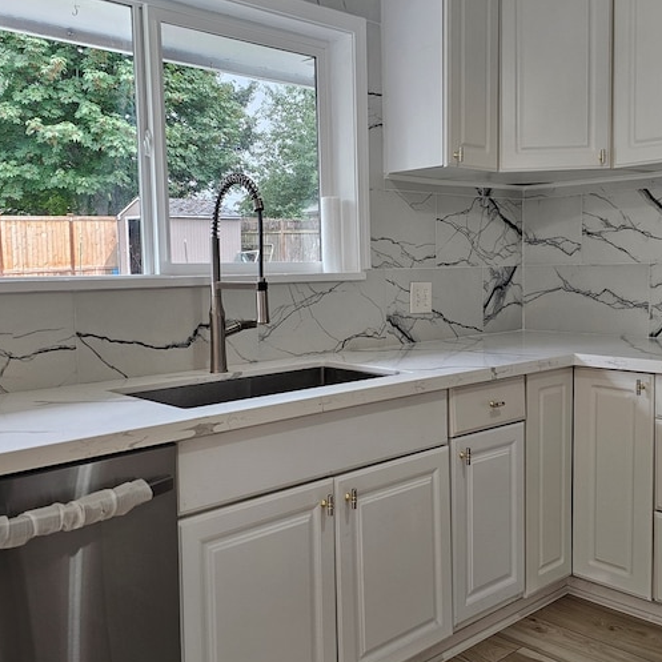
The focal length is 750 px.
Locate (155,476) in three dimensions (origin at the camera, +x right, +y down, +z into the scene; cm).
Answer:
(-35, 29, 151)

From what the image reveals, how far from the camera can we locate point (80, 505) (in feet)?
4.51

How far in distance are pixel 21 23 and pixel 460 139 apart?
1.36m

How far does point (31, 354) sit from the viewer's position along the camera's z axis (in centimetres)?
192

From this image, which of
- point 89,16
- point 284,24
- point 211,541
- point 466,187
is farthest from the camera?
point 466,187

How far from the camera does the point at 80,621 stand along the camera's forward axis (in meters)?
1.41

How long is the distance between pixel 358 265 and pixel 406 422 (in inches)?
30.7

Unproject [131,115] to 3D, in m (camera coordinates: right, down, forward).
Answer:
(-0.58, -0.62, 2.18)

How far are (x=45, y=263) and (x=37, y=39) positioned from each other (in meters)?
0.59

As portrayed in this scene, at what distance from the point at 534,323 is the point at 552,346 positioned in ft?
2.08

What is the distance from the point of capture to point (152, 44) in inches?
85.7

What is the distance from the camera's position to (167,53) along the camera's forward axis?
7.38ft

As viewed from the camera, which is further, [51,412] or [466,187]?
[466,187]

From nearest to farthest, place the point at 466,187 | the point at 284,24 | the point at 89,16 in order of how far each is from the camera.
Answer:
the point at 89,16, the point at 284,24, the point at 466,187

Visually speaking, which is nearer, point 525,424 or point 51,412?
point 51,412

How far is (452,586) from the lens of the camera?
2164mm

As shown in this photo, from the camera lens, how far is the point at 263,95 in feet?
8.14

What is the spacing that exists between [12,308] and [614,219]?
2243mm

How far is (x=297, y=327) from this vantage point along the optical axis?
247cm

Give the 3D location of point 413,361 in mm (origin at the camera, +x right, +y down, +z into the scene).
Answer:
(260, 96, 2340)

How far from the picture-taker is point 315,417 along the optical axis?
1.79 meters

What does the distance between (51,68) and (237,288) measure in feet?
2.49

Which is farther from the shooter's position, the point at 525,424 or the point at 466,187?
the point at 466,187
